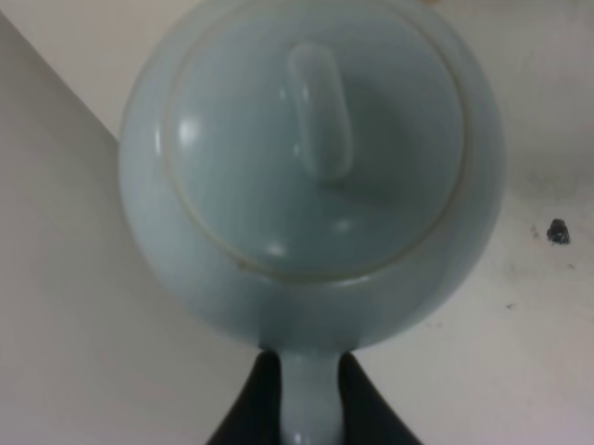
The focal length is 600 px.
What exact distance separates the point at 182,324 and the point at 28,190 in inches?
5.01

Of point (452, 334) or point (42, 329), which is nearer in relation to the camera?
point (452, 334)

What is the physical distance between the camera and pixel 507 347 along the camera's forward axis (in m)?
0.276

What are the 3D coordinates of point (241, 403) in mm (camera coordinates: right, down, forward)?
(-9, 29, 97)

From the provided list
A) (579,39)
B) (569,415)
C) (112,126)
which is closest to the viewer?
(579,39)

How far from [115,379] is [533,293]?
0.811 ft

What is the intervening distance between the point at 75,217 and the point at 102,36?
0.420 ft

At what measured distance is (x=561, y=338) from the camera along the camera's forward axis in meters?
0.254

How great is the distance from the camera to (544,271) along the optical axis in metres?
0.237

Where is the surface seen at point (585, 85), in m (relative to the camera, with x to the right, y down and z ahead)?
(0.087, -0.041, 0.184)

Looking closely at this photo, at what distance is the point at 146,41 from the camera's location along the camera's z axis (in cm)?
28.2

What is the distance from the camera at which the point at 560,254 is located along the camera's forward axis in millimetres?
227

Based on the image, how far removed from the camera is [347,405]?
101mm

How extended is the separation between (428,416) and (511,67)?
22.5 cm

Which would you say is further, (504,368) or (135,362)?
(135,362)

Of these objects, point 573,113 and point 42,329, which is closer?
point 573,113

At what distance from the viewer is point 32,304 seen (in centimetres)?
35.4

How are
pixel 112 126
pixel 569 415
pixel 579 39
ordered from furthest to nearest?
pixel 112 126
pixel 569 415
pixel 579 39

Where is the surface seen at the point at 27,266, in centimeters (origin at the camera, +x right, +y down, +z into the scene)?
(-16.0, 2.6, 35.9)

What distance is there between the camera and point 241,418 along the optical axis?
92mm

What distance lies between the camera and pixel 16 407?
336 millimetres

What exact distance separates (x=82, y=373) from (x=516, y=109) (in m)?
0.284

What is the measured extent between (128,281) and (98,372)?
5.8 centimetres
